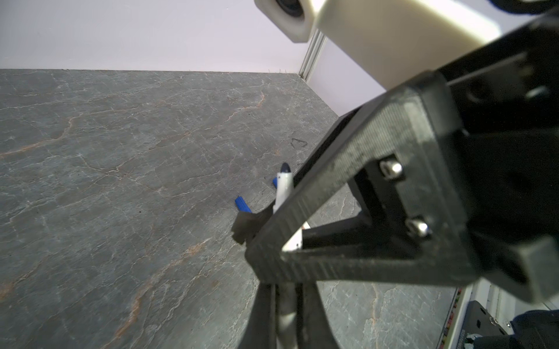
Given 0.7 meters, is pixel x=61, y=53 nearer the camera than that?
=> Yes
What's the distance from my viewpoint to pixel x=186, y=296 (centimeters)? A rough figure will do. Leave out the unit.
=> 23
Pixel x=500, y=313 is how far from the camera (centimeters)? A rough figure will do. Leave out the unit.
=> 38
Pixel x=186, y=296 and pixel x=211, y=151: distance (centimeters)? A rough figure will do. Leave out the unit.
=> 22
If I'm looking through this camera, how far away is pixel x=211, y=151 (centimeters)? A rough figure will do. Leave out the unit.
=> 37
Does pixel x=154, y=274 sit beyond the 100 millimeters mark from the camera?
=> Yes
